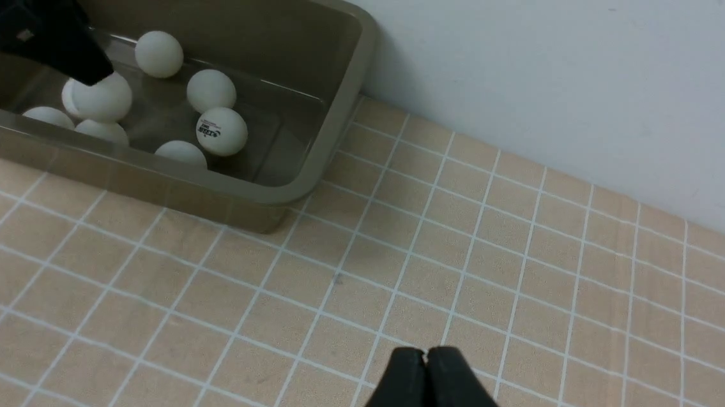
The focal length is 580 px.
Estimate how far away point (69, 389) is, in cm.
36.6
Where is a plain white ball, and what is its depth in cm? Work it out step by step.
Location: (210, 88)
Edge pixels: (187, 94), (234, 85)
Span in pixels = √((234 − 187)² + (94 − 85)²) = 48 px
True span ≈ 4.0 cm
Depth = focal length × true span / span in pixels = 580 × 4.0 / 48 = 48.3 cm
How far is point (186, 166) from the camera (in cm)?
37.0
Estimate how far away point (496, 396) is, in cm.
42.2
